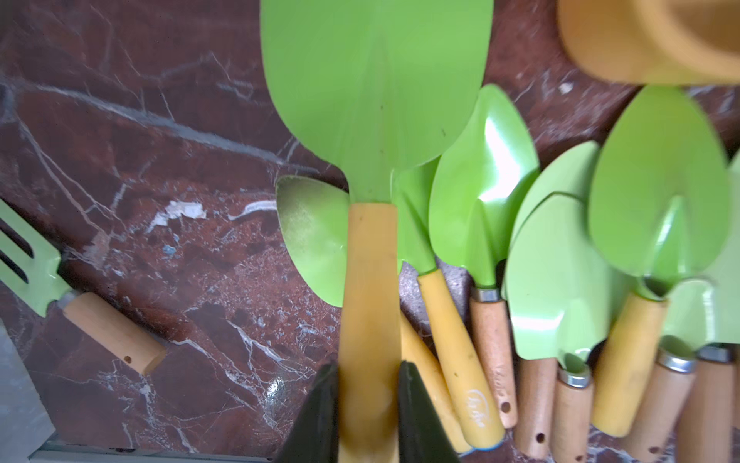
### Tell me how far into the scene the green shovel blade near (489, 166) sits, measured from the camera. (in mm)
159 millimeters

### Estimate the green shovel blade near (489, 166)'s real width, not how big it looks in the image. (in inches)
2.3 inches

